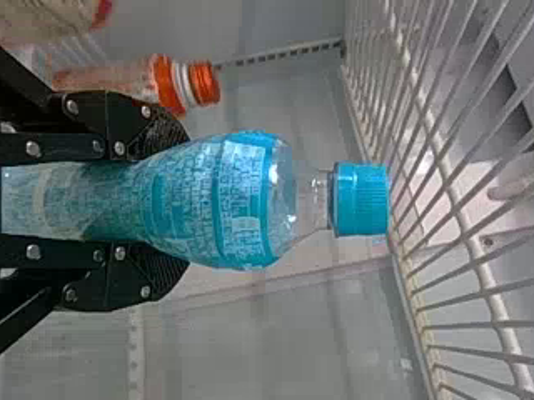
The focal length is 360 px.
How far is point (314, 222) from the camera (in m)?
0.15
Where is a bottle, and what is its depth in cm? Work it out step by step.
Location: (219, 200)
Edges: (195, 140), (195, 262)
Size in the image = 262 - 140 = 122 px
Real size ~ 4.7 cm
Distance from the camera = focal length * real size / size in the image = 360 * 4.7 / 122 = 13.9 cm
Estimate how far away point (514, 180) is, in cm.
38.3
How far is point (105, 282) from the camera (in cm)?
13.4
